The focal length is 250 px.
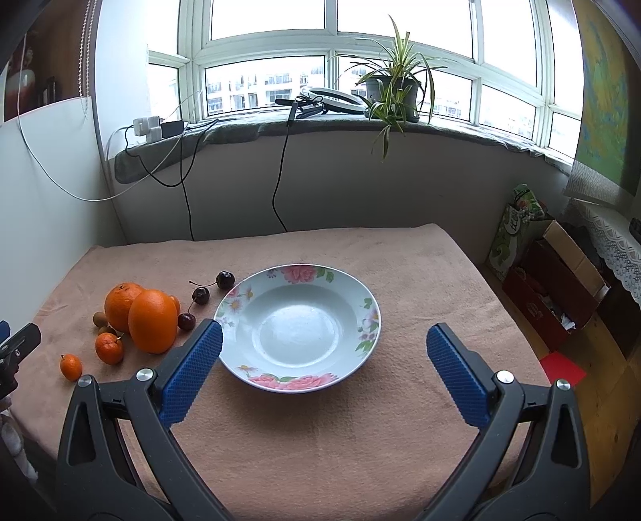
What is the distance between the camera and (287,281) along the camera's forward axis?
318 mm

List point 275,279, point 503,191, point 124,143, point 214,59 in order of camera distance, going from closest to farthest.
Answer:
1. point 275,279
2. point 124,143
3. point 503,191
4. point 214,59

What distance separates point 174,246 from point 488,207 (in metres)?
0.844

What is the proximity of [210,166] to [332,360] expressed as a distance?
0.481 metres

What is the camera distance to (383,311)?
296 mm

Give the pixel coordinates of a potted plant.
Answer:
[395,86]

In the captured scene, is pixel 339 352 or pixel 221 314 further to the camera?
pixel 221 314

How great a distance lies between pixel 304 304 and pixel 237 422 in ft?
0.541

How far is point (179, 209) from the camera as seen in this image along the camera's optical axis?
538mm

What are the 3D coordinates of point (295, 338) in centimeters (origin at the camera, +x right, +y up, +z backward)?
(-3.1, -9.4, -26.2)

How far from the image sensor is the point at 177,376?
6.5cm

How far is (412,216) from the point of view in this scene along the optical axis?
62.2cm

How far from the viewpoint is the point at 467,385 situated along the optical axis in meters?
0.065

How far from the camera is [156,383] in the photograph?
0.192ft

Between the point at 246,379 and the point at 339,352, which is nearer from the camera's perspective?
the point at 246,379

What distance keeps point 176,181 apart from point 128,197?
0.592 feet

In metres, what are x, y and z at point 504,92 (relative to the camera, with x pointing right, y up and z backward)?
(1.195, 1.055, -1.020)

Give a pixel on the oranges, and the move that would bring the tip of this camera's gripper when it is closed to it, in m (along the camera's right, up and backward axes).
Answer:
(153,321), offset (-0.187, -0.038, -0.087)

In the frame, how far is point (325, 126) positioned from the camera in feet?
1.577

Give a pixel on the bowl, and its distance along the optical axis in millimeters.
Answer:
(361,301), 276 millimeters
